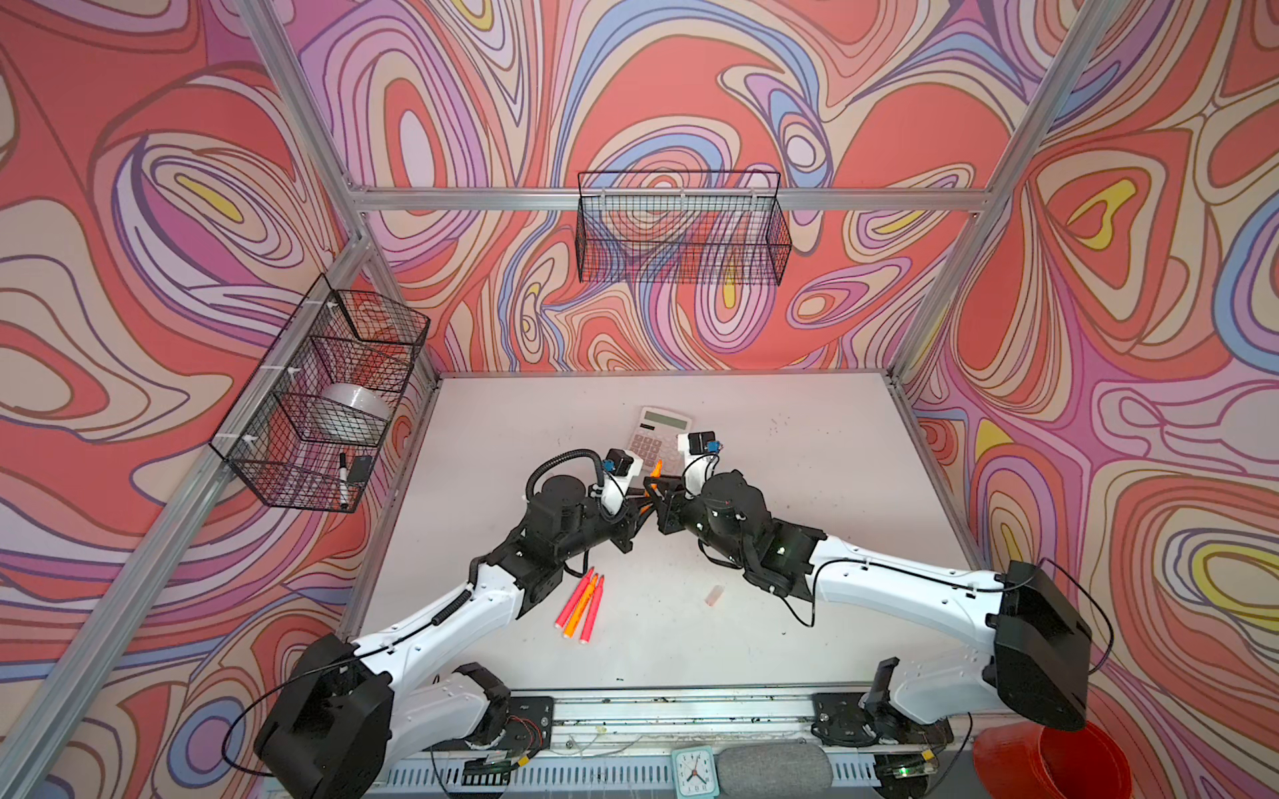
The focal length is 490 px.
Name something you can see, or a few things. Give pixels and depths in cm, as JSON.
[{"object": "aluminium base rail", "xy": [623, 743], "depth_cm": 73.5}, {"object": "silver tape roll", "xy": [346, 413], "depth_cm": 70.9}, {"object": "red bucket", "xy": [1089, 758], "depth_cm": 62.4}, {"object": "orange pen in bundle", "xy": [587, 591], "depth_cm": 86.9}]
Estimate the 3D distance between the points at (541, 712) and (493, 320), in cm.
82.2
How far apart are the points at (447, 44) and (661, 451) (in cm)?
80.2
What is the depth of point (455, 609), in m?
0.508
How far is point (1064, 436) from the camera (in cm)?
78.1
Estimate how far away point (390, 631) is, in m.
0.466
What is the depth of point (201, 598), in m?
0.613
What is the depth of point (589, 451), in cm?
59.9
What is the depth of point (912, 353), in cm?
122.4
